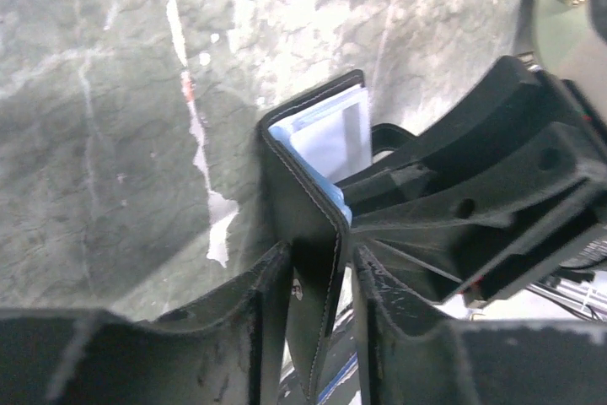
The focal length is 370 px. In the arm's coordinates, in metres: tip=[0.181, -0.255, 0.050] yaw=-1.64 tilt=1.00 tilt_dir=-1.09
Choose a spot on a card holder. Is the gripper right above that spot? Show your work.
Card holder: at (304, 198)
Where the gripper would land: (314, 244)
Error right in the image ≈ 0.000 m
Error up in the image ≈ 0.020 m
Image right, in the arm's axes = (cos(yaw), sin(yaw)) = (cos(-1.64), sin(-1.64)) = (-0.069, -0.998)
Image up, in the arm's axes = (-sin(yaw), cos(yaw)) = (0.998, -0.069)
Move = error right · image right + error up · image up = 0.000 · (-0.069, -0.998) + 0.020 · (0.998, -0.069) = (0.020, -0.001) m
New position = tip + move = (0.181, -0.255) + (0.020, -0.001) = (0.201, -0.256) m
Length of the move = √(0.020² + (-0.001)²) = 0.02002 m
Lined up (within 0.02 m)? 0.02002 ≥ 0.02, so no
